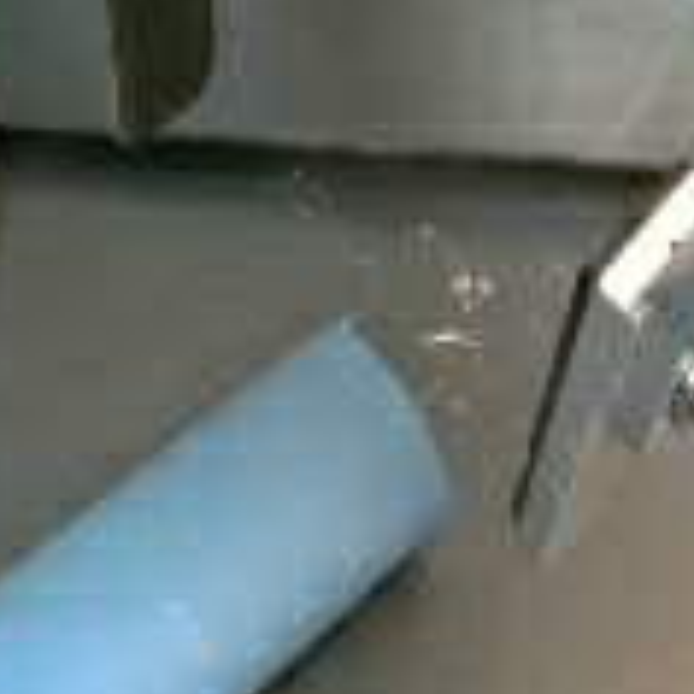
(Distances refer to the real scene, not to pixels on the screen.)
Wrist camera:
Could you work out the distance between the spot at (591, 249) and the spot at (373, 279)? About 0.056 m
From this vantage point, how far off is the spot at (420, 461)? About 0.177 m
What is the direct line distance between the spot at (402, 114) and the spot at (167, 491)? About 0.116 m
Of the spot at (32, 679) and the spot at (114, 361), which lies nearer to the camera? The spot at (32, 679)
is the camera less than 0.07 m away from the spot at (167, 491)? No
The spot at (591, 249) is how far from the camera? About 0.244 m
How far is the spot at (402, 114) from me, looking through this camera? About 0.250 m
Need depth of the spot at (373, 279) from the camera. About 0.238 m
